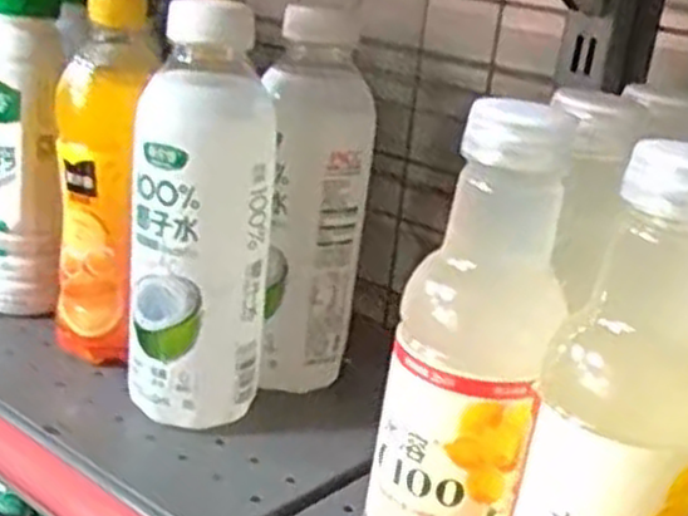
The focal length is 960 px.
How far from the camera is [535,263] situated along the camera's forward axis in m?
0.366

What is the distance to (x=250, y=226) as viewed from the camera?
0.472m

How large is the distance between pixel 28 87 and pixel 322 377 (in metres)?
0.243

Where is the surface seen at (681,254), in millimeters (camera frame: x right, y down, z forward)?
(109, -1, 317)

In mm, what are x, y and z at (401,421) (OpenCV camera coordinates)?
(23, 64, 378)

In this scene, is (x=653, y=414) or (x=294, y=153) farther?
(x=294, y=153)

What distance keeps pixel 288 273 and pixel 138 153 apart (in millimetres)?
107

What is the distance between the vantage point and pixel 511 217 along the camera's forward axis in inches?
14.25

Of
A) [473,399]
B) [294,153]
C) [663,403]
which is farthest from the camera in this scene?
[294,153]

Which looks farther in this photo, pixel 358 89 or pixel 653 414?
pixel 358 89

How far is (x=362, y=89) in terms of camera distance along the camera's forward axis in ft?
1.731

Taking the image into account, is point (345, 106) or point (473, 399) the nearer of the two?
point (473, 399)

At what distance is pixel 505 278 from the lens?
1.207 ft

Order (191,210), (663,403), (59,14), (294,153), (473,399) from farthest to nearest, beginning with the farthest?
1. (59,14)
2. (294,153)
3. (191,210)
4. (473,399)
5. (663,403)

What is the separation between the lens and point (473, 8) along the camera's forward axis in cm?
65.3

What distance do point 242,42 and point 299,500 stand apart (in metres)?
0.220

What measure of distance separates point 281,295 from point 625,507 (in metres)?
0.249

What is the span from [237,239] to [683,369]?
22.4cm

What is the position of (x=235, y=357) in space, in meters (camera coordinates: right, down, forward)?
(-0.056, 0.051, 0.491)

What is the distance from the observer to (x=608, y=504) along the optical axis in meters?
0.325

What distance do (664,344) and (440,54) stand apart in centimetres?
37.8

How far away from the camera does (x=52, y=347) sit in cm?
57.4

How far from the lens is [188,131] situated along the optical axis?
45.8 centimetres
